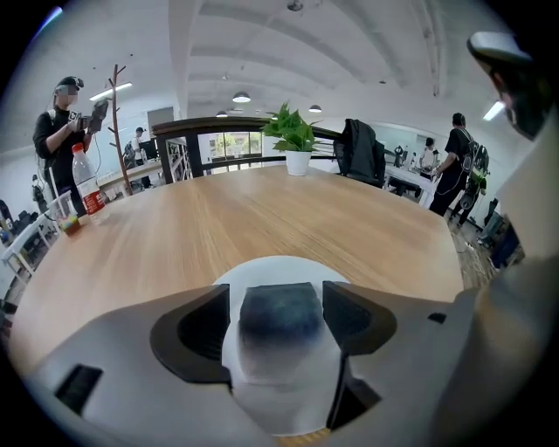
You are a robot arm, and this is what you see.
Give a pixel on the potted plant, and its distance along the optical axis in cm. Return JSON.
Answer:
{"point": [294, 140], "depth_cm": 43}
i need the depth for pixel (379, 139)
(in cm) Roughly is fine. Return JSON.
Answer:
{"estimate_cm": 438}
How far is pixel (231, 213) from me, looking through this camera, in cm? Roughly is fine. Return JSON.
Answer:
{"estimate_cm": 25}
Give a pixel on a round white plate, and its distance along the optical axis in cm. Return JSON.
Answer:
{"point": [281, 266], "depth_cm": 14}
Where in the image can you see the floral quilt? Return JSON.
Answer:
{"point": null}
